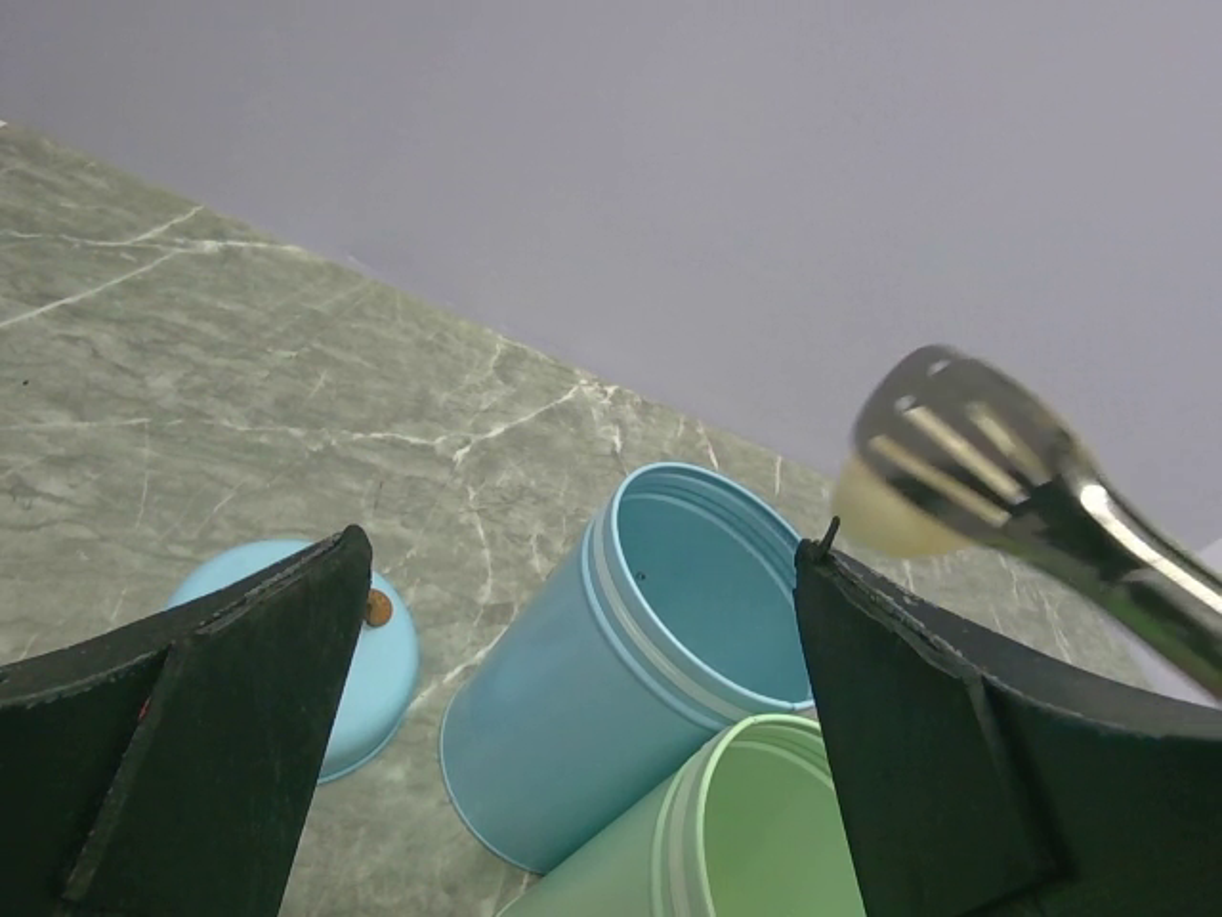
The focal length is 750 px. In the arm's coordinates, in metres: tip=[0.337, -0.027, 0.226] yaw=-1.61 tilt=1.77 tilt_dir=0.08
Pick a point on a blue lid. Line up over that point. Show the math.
Blue lid: at (380, 684)
Going straight down, the gripper lands: below the image
Offset right in the image ≈ 0.000 m
Offset up in the image ≈ 0.088 m
Image right, in the arm's axes = (cos(yaw), sin(yaw)) = (cos(-1.61), sin(-1.61)) = (-0.039, -0.999)
Image up, in the arm's axes = (-sin(yaw), cos(yaw)) = (0.999, -0.039)
Move = offset right · image right + offset up · image up = 0.000 · (-0.039, -0.999) + 0.088 · (0.999, -0.039) = (0.088, -0.003) m
New position = tip + move = (0.337, -0.027) + (0.088, -0.003) = (0.425, -0.030) m
Length of the move = √(0.088² + (-0.003)²) = 0.088 m
Lined up already (within 0.02 m)? 0.088 ≥ 0.02, so no
